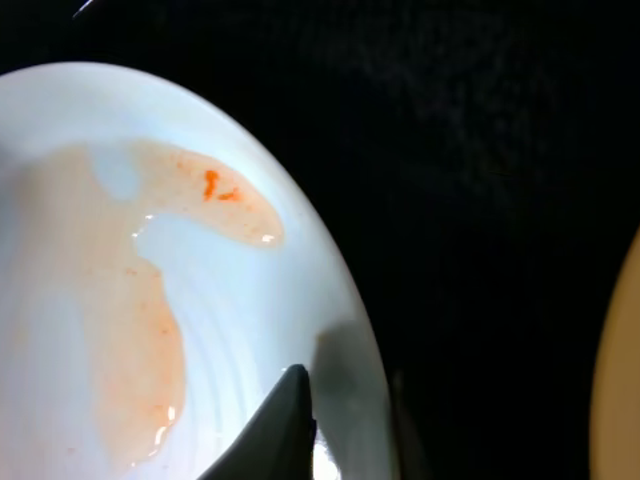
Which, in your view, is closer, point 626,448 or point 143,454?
point 626,448

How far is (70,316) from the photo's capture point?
12.7 cm

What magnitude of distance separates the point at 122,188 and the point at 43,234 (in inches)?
1.28

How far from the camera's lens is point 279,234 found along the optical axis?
0.342 ft

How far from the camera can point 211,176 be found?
11.1 cm

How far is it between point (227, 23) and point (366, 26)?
38 mm

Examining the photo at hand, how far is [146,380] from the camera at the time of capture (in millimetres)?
118

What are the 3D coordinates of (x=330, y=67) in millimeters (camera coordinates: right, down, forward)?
(3, -43, 108)

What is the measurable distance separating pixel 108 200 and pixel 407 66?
0.289 ft

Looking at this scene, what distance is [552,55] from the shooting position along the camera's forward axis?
91mm

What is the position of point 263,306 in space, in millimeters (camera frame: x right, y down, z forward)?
(-14, 16, 106)

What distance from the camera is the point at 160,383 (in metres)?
0.116

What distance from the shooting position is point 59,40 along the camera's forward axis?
0.135m

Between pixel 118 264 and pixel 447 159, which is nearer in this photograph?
pixel 447 159

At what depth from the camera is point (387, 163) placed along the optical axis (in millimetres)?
101

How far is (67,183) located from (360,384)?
102 millimetres

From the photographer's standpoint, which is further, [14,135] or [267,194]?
[14,135]

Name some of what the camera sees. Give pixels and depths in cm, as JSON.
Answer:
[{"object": "smeared plate", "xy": [75, 268], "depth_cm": 12.7}]
